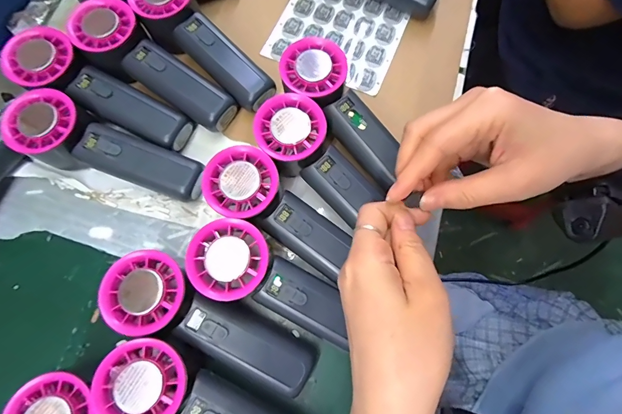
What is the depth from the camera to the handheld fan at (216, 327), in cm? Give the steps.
Edge pixels: (101, 280), (316, 360)
Real span parallel to the image plane ≈ 16.8 cm
Span in pixels = sqrt((316 - 101)^2 + (360 - 280)^2) = 229 px
Focal length ≈ 350 px
Distance = focal length * real span / span in pixels = 350 * 16.8 / 229 = 25.7 cm
